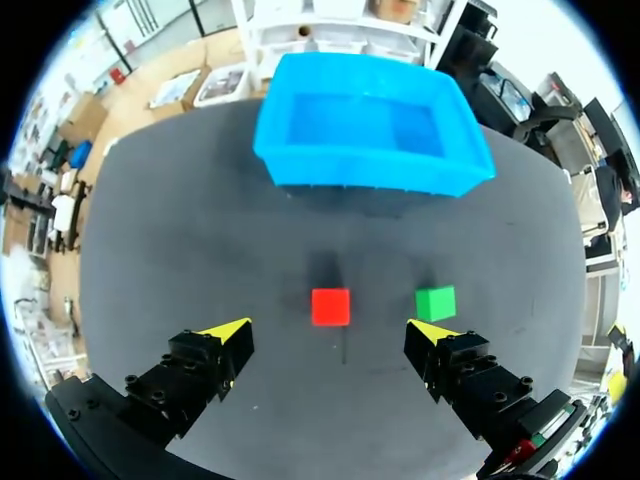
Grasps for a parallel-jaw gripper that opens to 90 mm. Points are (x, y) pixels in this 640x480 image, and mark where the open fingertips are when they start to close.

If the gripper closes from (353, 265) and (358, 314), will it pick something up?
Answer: No

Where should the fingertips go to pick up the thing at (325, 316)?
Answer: [[301, 304], [356, 303]]

